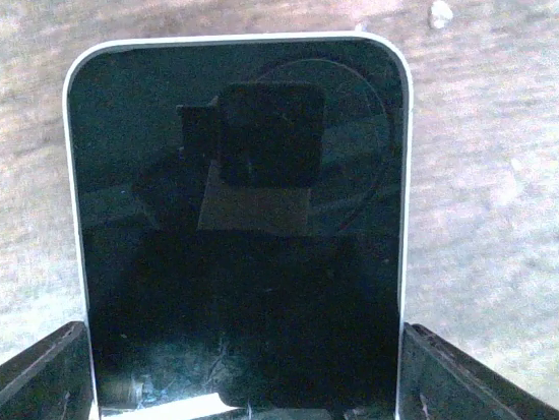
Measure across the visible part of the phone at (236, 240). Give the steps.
Actual span ≈ 6.9 cm
Edge pixels: (78, 241), (404, 239)
Apparent span = √((404 - 78)² + (241 - 239)²) = 326 px
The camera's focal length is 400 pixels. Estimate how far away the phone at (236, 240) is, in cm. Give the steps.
Distance from the camera = focal length · actual span / apparent span = 400 · 6.9 / 326 = 8.5 cm
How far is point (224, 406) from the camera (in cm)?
9.1
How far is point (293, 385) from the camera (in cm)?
8.9
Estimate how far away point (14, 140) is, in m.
0.090
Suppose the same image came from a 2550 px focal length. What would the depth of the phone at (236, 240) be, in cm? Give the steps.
Distance from the camera = focal length · actual span / apparent span = 2550 · 6.9 / 326 = 54.0 cm
